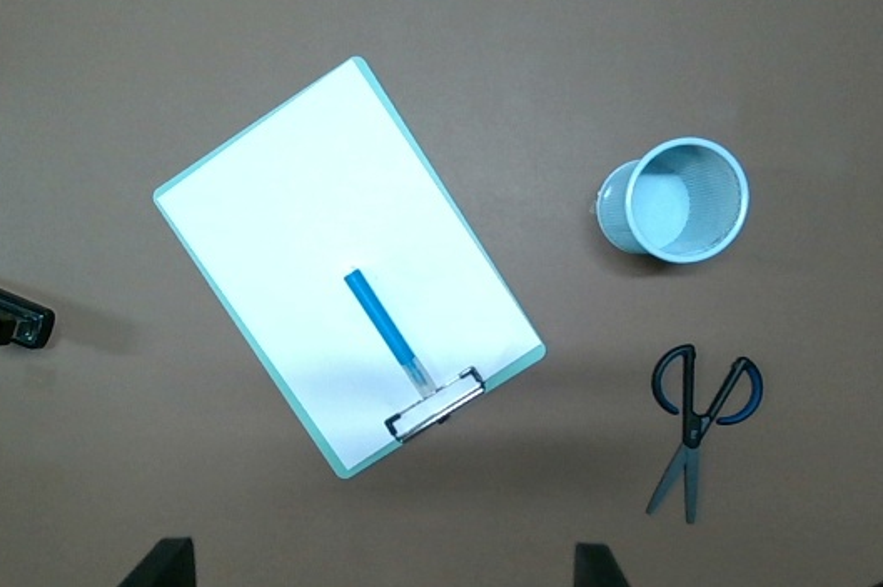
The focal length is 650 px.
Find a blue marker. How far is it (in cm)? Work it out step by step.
Position in the image: (356, 280)
Edge pixels: (350, 273), (430, 394)
Size in pixels = sqrt((430 - 350)**2 + (394 - 273)**2) = 145 px
Physical size ~ 12.8 cm
Distance = focal length * physical size / size in pixels = 650 * 12.8 / 145 = 57.4 cm
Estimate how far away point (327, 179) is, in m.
0.564
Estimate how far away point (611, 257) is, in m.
0.565
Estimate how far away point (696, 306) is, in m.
0.567
